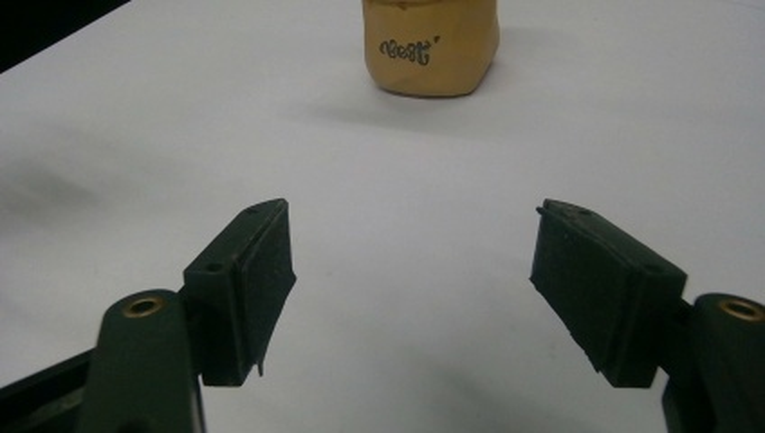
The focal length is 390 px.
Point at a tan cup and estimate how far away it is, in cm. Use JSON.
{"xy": [432, 38], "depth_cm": 20.9}
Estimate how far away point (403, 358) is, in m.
0.139
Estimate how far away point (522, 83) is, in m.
0.235
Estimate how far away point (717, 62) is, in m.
0.211
